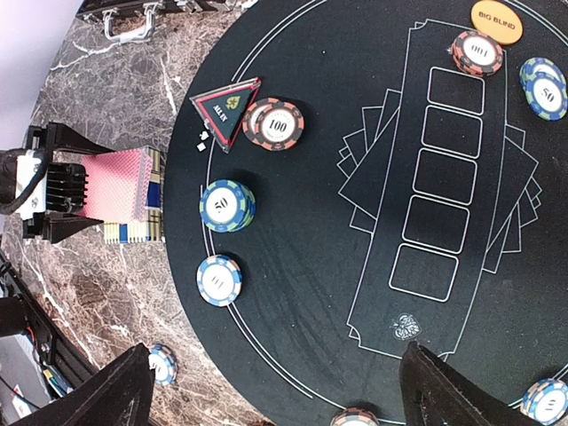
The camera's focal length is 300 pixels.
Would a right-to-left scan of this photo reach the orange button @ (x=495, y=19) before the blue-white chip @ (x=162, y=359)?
yes
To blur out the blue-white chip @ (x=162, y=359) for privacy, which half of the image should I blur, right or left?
left
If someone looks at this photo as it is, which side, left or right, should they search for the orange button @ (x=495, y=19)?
right
